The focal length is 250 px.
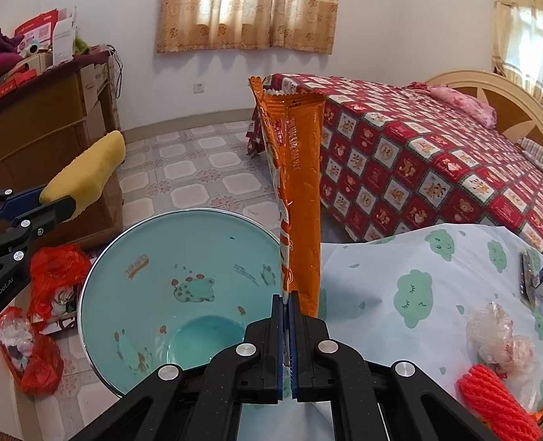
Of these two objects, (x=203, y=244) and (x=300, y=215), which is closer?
(x=300, y=215)

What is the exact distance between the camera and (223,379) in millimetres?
58

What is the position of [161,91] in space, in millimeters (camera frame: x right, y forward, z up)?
(-875, 1656, 1039)

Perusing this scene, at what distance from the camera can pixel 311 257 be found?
0.12 meters

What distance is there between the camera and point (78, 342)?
60.3 cm

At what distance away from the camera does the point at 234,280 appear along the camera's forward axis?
1.145 feet

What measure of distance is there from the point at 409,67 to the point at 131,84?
2828mm

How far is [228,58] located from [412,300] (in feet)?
7.02

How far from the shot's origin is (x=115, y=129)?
136.1 cm

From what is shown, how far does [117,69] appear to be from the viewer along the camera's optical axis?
128.5 centimetres

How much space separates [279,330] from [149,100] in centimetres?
210.3

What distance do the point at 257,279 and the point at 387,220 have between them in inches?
23.49

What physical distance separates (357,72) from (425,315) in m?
2.85

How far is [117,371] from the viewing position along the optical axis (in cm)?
17.4

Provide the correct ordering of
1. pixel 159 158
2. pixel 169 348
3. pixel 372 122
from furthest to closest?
pixel 159 158 → pixel 372 122 → pixel 169 348

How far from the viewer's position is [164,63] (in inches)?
59.27

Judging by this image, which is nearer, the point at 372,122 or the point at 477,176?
the point at 477,176

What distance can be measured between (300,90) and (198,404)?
1.14 m

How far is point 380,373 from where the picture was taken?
63 millimetres

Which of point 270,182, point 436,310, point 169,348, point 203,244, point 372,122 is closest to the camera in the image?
point 436,310

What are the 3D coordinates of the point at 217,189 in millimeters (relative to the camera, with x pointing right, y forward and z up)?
(-298, 1340, 174)

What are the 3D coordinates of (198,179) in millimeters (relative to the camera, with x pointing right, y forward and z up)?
(-428, 1401, 241)

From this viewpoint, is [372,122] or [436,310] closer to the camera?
[436,310]
